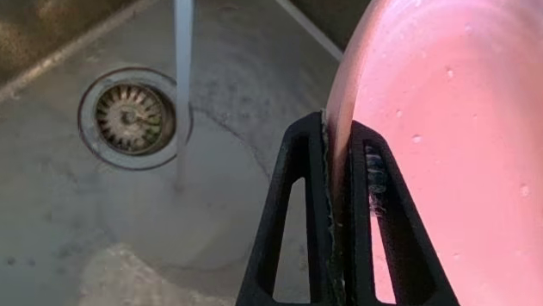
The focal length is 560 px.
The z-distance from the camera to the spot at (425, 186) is 20 centimetres.
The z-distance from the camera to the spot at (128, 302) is 51 centimetres.
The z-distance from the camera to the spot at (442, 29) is 20 centimetres.
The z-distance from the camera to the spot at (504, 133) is 22 centimetres.
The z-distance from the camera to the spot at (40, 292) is 50 centimetres.
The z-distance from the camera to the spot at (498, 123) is 22 centimetres.
